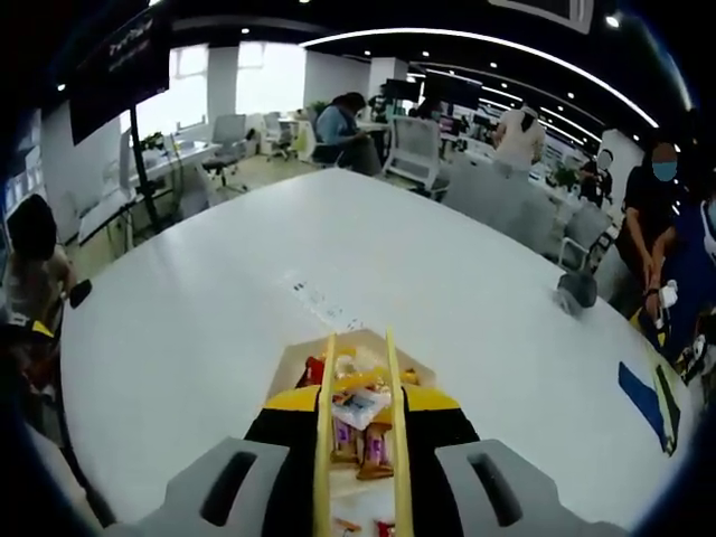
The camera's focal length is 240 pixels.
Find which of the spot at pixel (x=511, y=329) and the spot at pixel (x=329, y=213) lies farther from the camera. The spot at pixel (x=329, y=213).
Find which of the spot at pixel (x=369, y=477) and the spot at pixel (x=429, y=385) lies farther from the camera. The spot at pixel (x=429, y=385).
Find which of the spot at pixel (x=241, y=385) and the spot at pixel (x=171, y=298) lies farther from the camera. The spot at pixel (x=171, y=298).
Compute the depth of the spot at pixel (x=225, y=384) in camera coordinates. 256 mm.
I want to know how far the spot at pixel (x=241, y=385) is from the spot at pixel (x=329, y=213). 495 mm.
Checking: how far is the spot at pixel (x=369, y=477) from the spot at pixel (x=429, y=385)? 137 mm.
